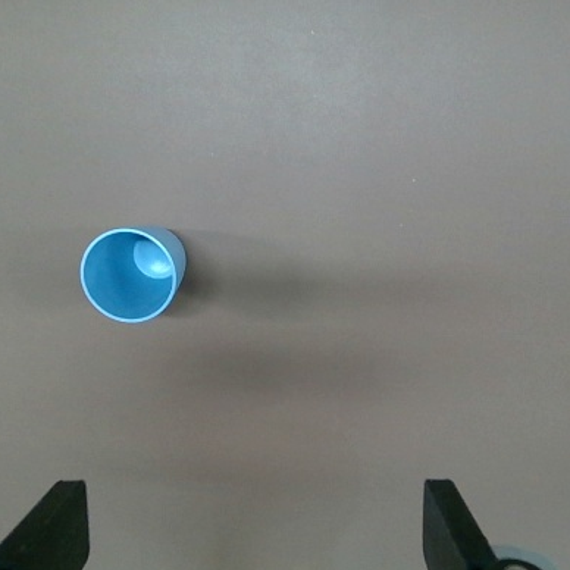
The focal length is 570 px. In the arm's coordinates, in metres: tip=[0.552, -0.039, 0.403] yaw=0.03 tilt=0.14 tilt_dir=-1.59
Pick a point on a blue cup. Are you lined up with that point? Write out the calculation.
Blue cup: pixel (131, 266)
Spot straight below the gripper: (286, 244)
Offset right in the image ≈ -0.150 m
Offset up in the image ≈ -0.016 m
Image right, in the arm's axes = (cos(yaw), sin(yaw)) = (cos(0.03), sin(0.03)) = (1.000, 0.030)
Image up, in the arm's axes = (-sin(yaw), cos(yaw)) = (-0.030, 1.000)
Move = offset right × image right + offset up × image up = -0.150 × (1.000, 0.030) + (-0.016) × (-0.030, 1.000) = (-0.150, -0.021) m
Target = tip + move = (0.552, -0.039) + (-0.150, -0.021) = (0.402, -0.060) m
Distance to move = √((-0.150)² + (-0.021)²) = 0.151 m
Lined up (within 0.02 m)? 0.151 ≥ 0.02, so no
